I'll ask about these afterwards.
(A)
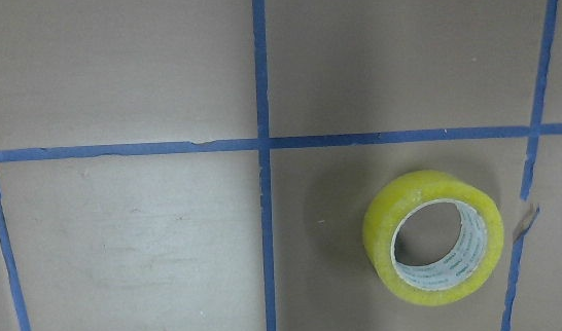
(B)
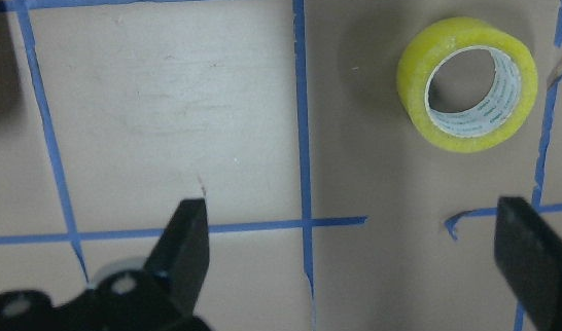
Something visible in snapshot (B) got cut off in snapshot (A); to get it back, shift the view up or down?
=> Down.
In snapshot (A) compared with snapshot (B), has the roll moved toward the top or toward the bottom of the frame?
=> Toward the bottom.
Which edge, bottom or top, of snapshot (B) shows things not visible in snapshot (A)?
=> Bottom.
